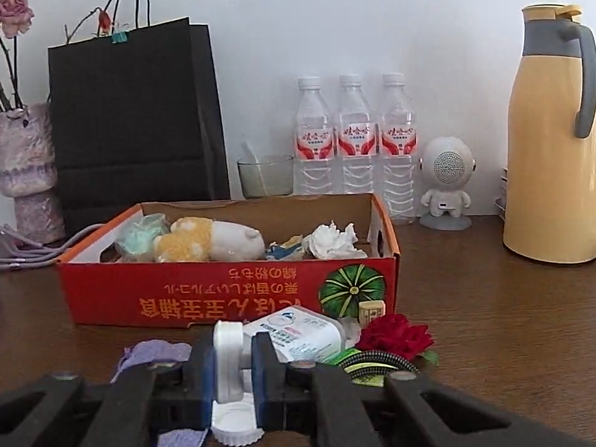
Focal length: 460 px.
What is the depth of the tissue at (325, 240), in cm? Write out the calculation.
True span ≈ 6.4 cm
Edges: (303, 241), (356, 239)
Span in pixels = sqrt((356 - 303)^2 + (241 - 239)^2) = 53 px
Distance = focal length * true span / span in pixels = 460 * 6.4 / 53 = 55.5 cm
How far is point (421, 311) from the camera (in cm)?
41.4
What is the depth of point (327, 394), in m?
0.084
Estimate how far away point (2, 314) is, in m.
0.498
